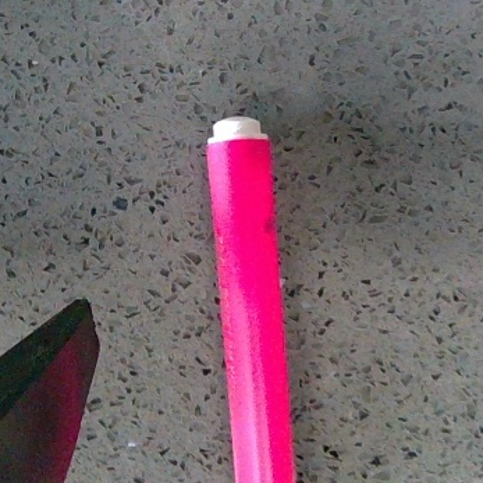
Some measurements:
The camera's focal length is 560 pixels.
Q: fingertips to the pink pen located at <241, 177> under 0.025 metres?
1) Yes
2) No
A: 2
